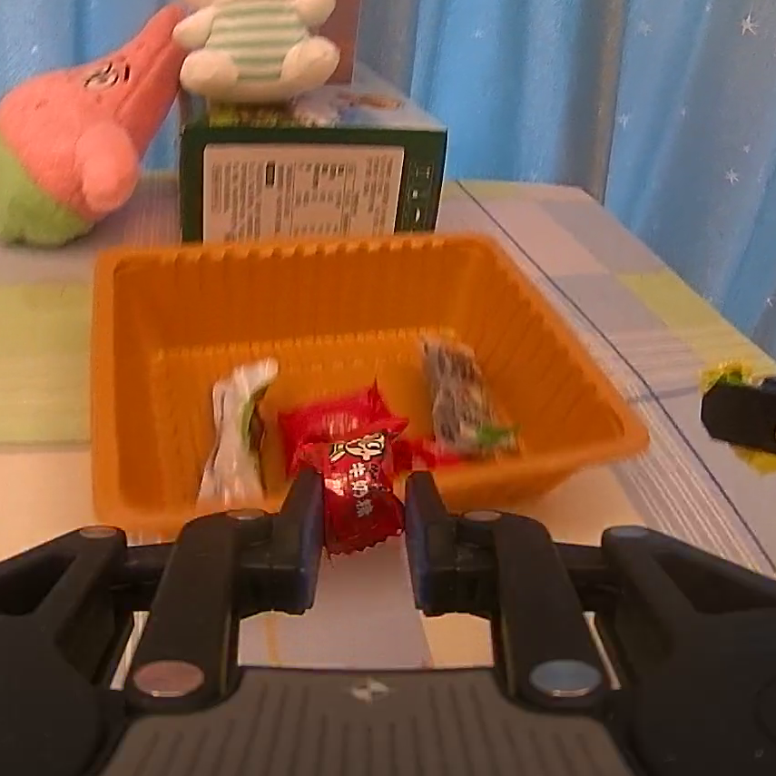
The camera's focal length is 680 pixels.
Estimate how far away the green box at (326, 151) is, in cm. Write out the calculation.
True size ≈ 20.2 cm
Edge pixels: (179, 157), (444, 148)
Size in pixels = √((444 - 179)² + (157 - 148)²) = 265 px
Distance from the camera = focal length × true size / size in pixels = 680 × 20.2 / 265 = 51.8 cm
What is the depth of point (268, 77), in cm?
47.5
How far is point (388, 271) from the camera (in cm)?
46.1
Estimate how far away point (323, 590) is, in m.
0.306
